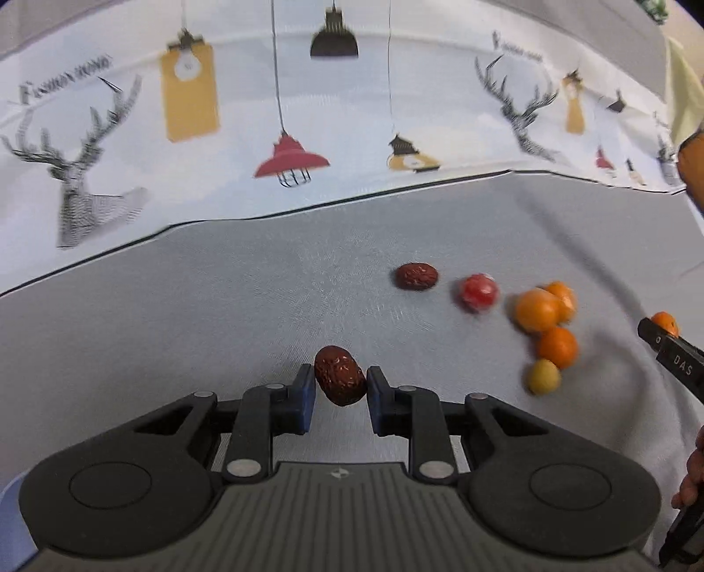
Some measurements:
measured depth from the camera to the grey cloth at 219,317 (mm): 228
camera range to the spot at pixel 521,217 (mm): 320
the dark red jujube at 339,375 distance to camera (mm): 142
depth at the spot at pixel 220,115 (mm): 301
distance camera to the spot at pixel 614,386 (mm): 216
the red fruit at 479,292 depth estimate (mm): 241
